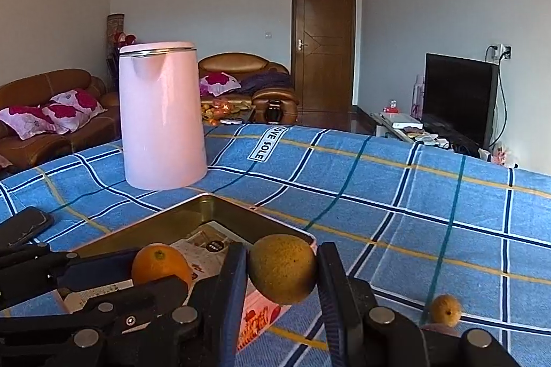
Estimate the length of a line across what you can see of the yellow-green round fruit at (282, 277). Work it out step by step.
True size ≈ 2.5 cm
Endpoints: (282, 234), (282, 304)
Size in pixels = 304 - 234 = 70 px
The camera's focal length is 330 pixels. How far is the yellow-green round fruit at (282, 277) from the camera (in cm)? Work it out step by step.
Depth = focal length * true size / size in pixels = 330 * 2.5 / 70 = 11.8 cm
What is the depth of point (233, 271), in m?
0.100
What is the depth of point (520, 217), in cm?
34.0
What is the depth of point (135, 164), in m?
0.464
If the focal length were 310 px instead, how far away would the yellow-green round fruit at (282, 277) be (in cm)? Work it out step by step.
Depth = focal length * true size / size in pixels = 310 * 2.5 / 70 = 11.1 cm
